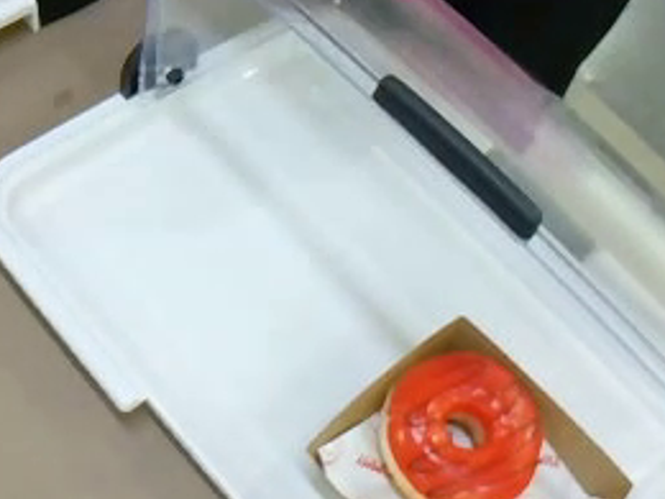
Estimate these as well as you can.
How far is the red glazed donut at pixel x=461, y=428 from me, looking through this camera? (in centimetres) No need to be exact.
50

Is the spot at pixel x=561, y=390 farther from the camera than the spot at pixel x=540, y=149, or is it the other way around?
spot at pixel x=561, y=390

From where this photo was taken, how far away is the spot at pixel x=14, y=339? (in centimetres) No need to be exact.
51

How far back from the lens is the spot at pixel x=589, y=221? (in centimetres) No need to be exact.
38

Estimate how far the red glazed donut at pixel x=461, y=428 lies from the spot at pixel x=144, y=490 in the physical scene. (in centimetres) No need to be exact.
18

